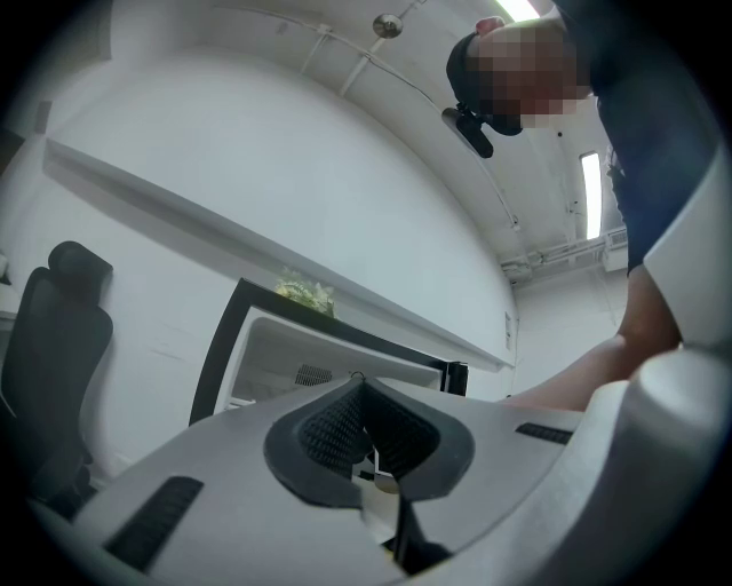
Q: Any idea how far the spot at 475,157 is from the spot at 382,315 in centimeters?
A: Roughly 160 cm in a straight line.
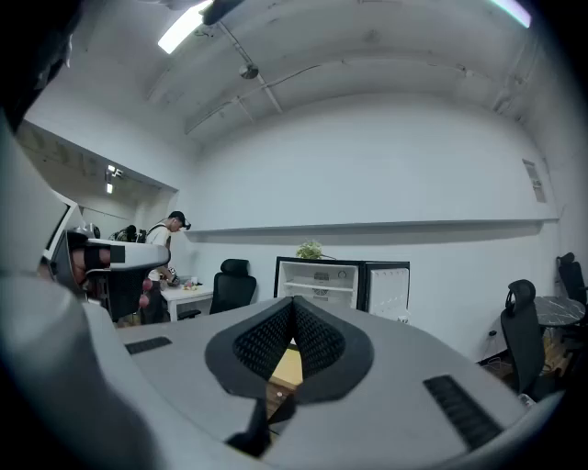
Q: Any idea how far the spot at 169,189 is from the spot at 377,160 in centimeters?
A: Roughly 259 cm in a straight line.
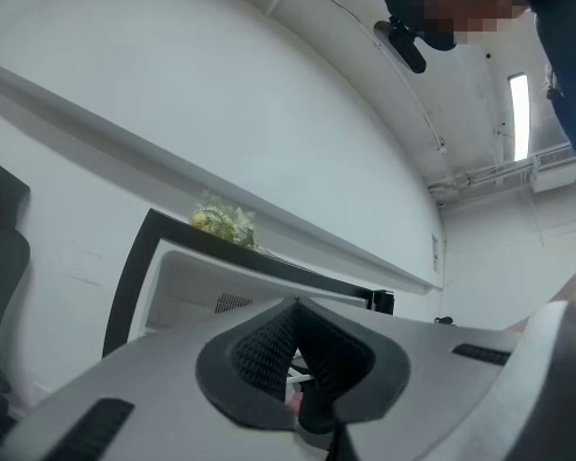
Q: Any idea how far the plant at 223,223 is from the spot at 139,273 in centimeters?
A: Roughly 20 cm in a straight line.
